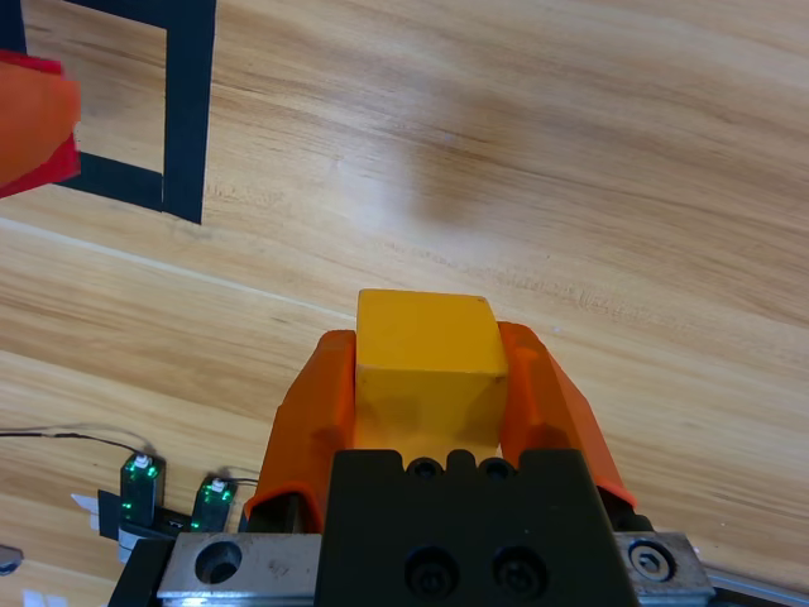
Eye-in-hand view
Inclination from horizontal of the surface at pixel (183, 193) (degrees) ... 0 deg
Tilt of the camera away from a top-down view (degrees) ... 29 deg
